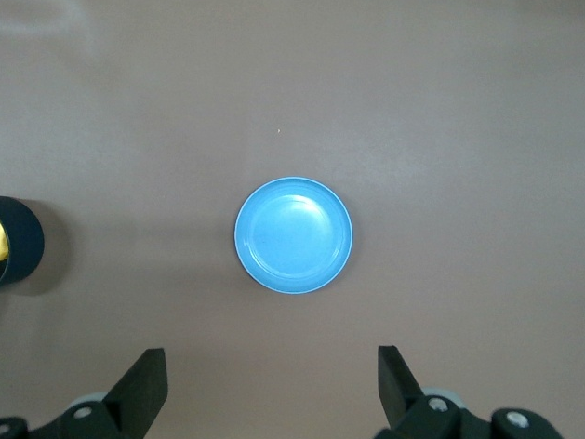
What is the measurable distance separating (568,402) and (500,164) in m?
0.442

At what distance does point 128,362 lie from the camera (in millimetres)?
657

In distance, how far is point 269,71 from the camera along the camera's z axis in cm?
60.2

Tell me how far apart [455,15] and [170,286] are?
0.664m

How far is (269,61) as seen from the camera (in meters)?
0.601

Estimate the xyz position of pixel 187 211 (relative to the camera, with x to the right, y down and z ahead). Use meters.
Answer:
(-0.183, -0.014, 0.630)

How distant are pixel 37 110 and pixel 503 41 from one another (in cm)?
79.6

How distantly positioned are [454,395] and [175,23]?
2.651 feet

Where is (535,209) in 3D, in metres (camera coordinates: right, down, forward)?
(0.411, -0.016, 0.600)

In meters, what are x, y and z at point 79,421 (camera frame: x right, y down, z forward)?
(-0.059, 0.056, 0.099)

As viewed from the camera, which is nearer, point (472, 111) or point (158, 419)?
point (472, 111)

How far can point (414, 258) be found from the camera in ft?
2.025

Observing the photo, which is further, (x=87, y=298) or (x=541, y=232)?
(x=87, y=298)

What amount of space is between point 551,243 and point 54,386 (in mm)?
929

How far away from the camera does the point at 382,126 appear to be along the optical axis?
60.1cm

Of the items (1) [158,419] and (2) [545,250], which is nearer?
(2) [545,250]

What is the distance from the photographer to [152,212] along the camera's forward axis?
0.633 metres

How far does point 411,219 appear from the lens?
0.612m

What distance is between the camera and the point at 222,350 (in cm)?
64.7

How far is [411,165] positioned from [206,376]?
52.1 cm

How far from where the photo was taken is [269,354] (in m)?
0.644
